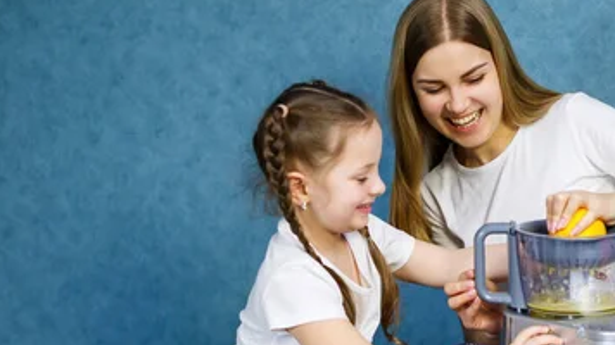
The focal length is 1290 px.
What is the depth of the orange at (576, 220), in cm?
182.4
